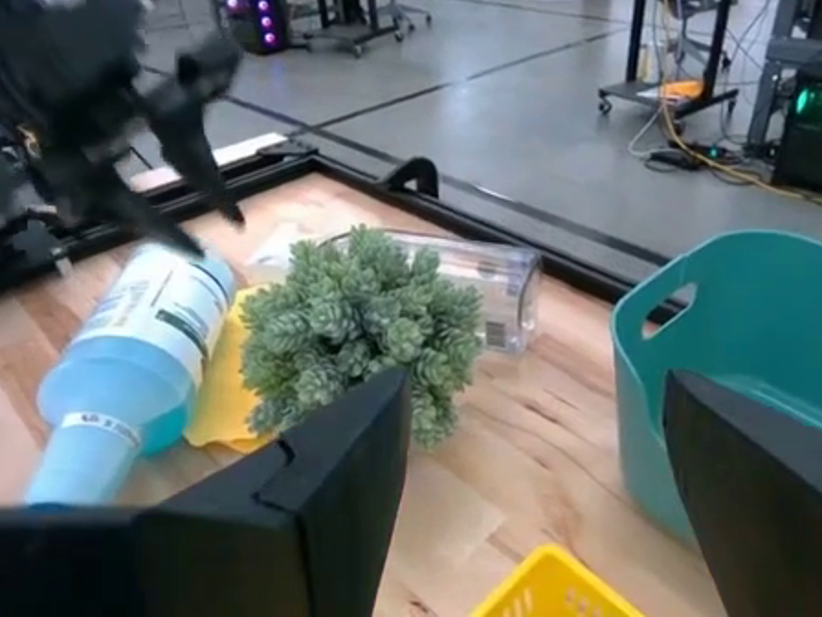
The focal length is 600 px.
[request] After spinning the image a half circle, would the basket @ [549, 588] lie left or right of centre?
A: right B: left
[reply] B
[request] Suppose a toy car drives from the basket @ [549, 588] straight to the photo's left side. Does it have to cross the middle of the photo?
A: no B: yes
[reply] B
